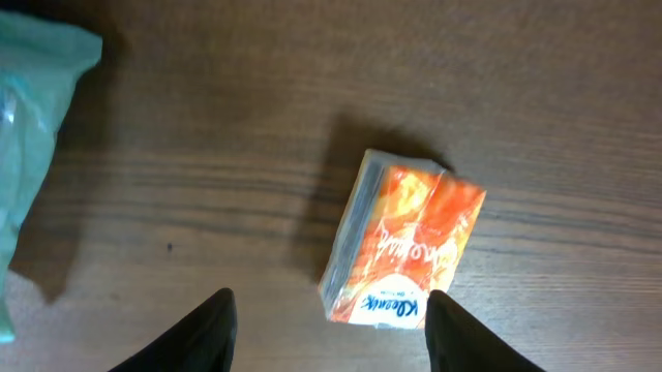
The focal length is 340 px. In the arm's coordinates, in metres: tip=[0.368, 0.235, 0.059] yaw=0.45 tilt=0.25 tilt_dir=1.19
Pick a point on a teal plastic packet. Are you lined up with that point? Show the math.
Teal plastic packet: pixel (49, 51)
Spot straight below the gripper: (302, 225)
Error right in the picture ≈ -0.084 m
Error up in the picture ≈ 0.072 m
Picture right, in the arm's axes = (cos(yaw), sin(yaw)) = (cos(0.45), sin(0.45)) = (0.900, 0.435)
Picture up, in the arm's axes = (-sin(yaw), cos(yaw)) = (-0.435, 0.900)
Move = error right × picture right + error up × picture up = -0.084 × (0.900, 0.435) + 0.072 × (-0.435, 0.900) = (-0.107, 0.028) m
New position = tip + move = (0.368, 0.235) + (-0.107, 0.028) = (0.261, 0.263) m
Length of the move = √((-0.107)² + 0.028²) = 0.111 m
Lined up (within 0.02 m)? 0.111 ≥ 0.02, so no
